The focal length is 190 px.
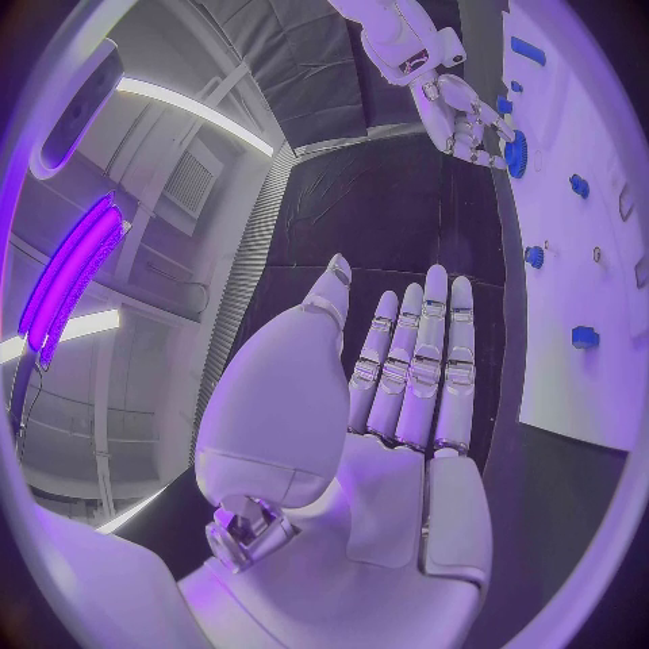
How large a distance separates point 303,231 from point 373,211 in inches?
17.03

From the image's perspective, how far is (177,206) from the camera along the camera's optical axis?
5.026 feet

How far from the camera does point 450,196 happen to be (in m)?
0.665

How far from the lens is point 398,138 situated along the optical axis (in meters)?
0.870

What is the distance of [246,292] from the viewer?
1283 millimetres

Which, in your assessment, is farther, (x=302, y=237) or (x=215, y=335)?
(x=215, y=335)

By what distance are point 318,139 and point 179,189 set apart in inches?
67.62

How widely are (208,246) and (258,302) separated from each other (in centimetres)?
122.3

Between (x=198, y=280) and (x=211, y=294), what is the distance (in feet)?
1.161

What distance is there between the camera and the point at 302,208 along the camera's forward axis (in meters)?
1.098

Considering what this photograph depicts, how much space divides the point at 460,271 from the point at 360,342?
0.485 meters

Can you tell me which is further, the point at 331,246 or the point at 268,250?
the point at 268,250

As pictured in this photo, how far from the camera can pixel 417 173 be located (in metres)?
0.769

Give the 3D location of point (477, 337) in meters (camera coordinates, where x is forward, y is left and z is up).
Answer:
(0.543, -0.560, -0.029)

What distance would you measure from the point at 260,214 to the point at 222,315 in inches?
30.18

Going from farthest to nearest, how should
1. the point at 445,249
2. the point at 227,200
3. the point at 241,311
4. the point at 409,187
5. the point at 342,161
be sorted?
1. the point at 227,200
2. the point at 241,311
3. the point at 342,161
4. the point at 409,187
5. the point at 445,249

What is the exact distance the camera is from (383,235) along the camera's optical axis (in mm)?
805

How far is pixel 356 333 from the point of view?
780 mm

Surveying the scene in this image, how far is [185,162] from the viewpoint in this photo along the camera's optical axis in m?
1.444

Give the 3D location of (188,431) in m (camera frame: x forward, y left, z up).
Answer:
(1.400, 1.380, -0.834)

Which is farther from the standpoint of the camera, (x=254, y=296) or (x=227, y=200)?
(x=227, y=200)

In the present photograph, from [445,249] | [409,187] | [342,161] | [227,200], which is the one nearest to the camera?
[445,249]

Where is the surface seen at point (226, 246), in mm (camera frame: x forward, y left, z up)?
(1585, 996, 640)
